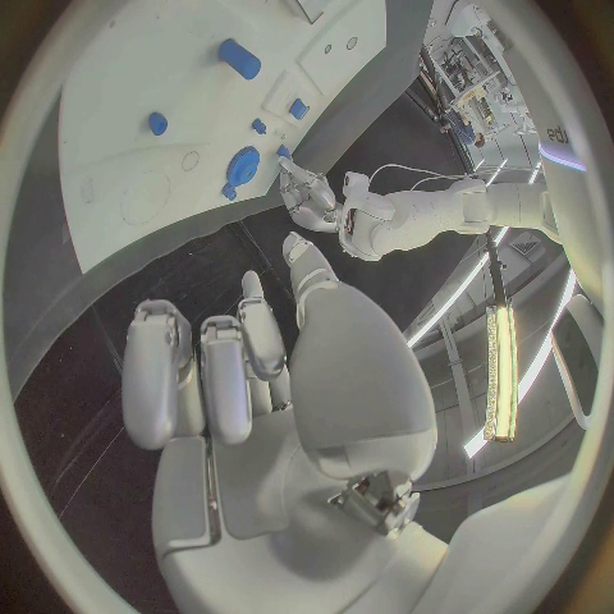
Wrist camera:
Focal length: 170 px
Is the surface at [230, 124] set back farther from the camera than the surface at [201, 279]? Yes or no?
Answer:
no
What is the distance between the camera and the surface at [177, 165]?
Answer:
About 0.140 meters from the camera.
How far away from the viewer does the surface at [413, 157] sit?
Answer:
Looks like 0.700 meters.
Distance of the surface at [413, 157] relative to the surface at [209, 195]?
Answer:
That's roughly 1.042 meters.
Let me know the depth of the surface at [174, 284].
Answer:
Depth: 0.649 meters.
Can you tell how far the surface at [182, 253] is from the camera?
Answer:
I'd say 0.707 meters.
